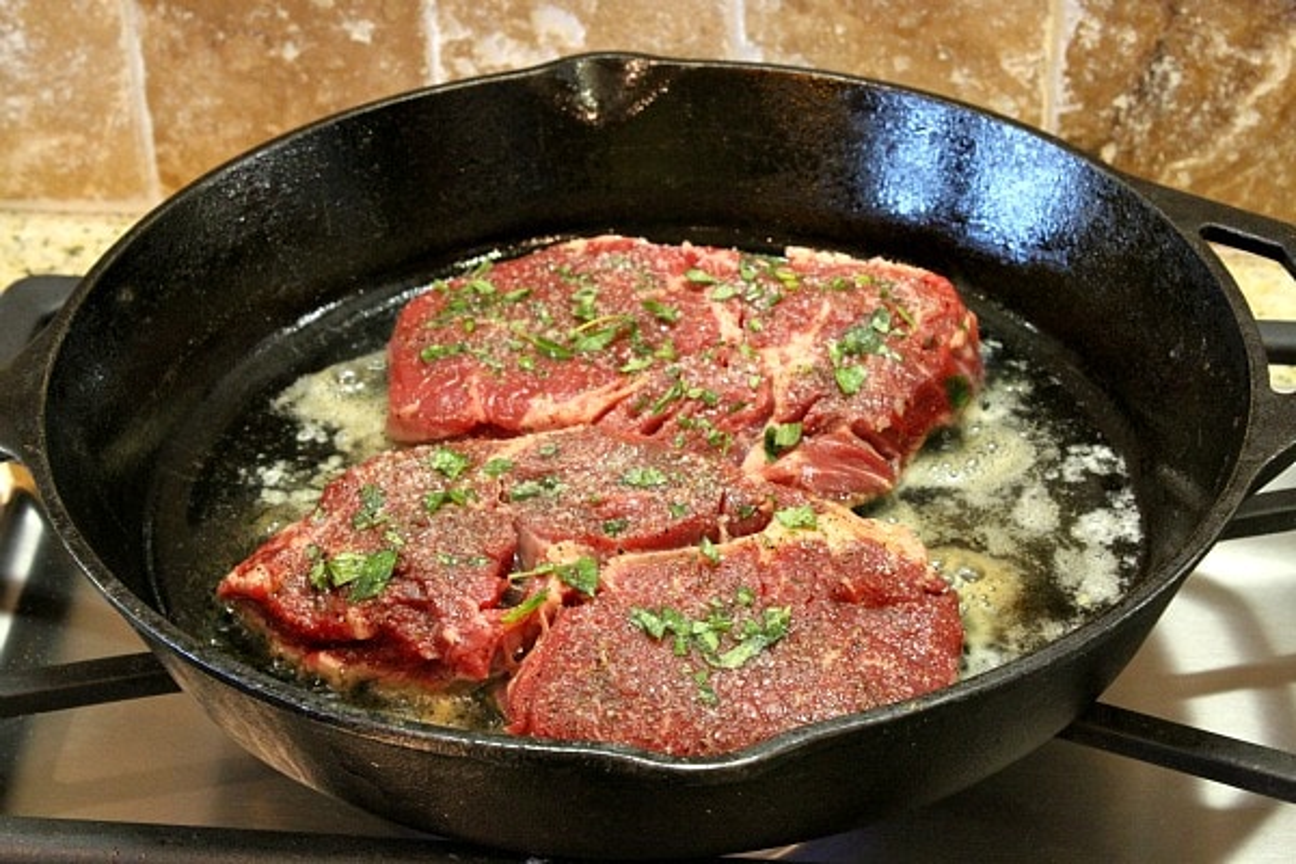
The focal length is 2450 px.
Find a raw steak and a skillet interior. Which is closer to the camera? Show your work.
Raw steak: pixel (694, 357), depth ~ 64.7 cm
Skillet interior: pixel (638, 178), depth ~ 72.0 cm
Comparison: 64.7 < 72.0
Closer: raw steak
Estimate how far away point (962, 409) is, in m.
0.65
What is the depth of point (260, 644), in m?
0.60
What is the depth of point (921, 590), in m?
0.58
